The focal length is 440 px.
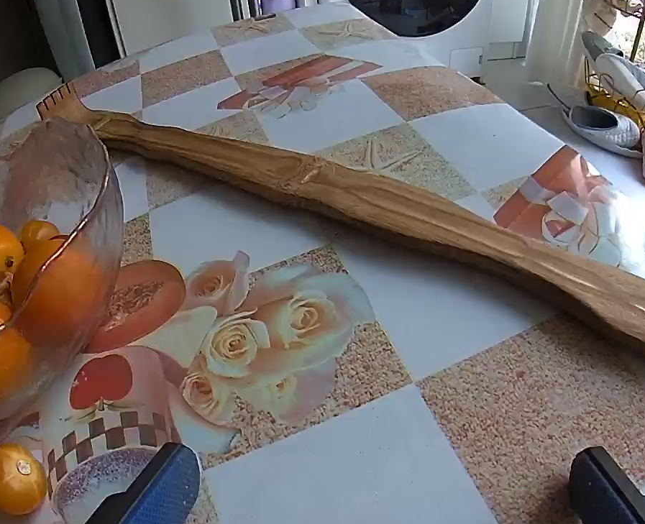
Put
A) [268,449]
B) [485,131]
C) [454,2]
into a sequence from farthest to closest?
[454,2] > [485,131] > [268,449]

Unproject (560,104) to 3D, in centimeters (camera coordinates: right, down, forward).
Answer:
(82.9, -60.0, 136.9)

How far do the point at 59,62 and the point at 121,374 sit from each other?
0.892 meters

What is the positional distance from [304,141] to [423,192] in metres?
0.095

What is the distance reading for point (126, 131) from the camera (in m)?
0.255

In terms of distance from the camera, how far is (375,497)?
0.113 metres

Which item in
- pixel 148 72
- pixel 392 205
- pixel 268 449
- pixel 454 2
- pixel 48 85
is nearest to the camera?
pixel 268 449

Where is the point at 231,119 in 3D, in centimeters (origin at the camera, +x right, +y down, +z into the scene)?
(-6.1, -9.4, 27.8)

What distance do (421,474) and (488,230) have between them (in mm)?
93

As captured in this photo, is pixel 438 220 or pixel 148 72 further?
pixel 148 72

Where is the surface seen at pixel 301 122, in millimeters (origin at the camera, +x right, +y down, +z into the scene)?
(-14, -86, 264)

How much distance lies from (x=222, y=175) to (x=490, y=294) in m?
0.136

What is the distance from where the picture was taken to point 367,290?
0.165 m

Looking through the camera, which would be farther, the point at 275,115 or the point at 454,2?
the point at 454,2

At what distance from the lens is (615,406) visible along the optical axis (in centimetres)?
11.7

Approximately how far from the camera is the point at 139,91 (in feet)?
1.102

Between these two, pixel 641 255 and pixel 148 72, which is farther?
pixel 148 72

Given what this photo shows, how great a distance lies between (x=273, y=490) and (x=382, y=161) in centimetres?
16.7

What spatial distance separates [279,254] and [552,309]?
0.362 ft

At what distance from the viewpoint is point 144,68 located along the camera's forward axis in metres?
0.370

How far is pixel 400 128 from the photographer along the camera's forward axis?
0.812 feet

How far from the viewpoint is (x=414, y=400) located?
0.437 feet

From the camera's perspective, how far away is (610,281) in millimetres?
135
